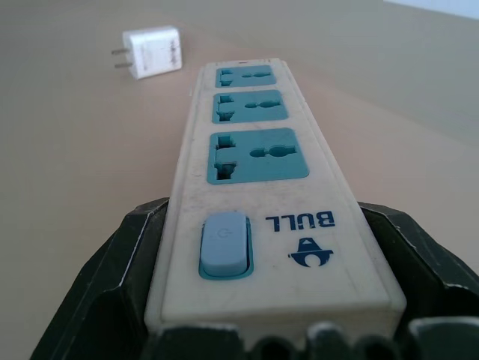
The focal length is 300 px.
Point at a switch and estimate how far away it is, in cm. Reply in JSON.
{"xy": [225, 244], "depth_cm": 6.9}
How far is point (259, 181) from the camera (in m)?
0.09
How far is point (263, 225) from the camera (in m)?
0.08
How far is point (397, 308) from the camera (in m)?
0.06
